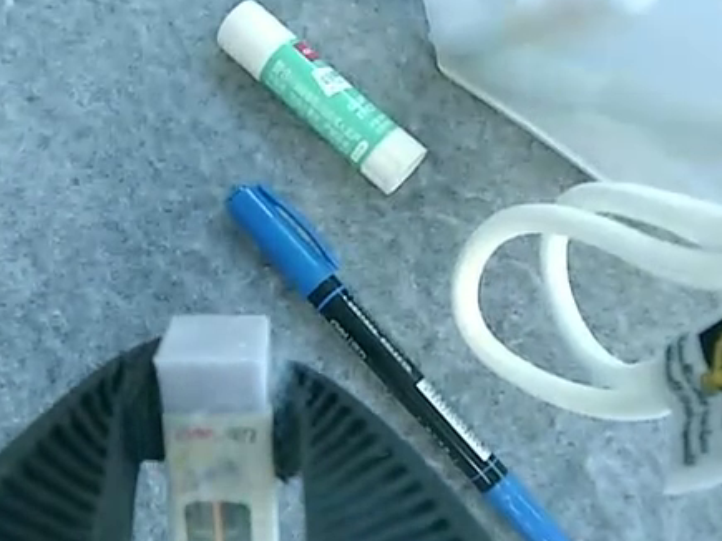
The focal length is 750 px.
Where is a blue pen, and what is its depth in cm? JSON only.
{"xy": [374, 342], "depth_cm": 22.1}
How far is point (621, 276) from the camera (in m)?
0.253
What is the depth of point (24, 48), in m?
0.256
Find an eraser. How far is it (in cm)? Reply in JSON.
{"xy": [214, 485], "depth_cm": 11.8}
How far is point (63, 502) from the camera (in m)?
0.090
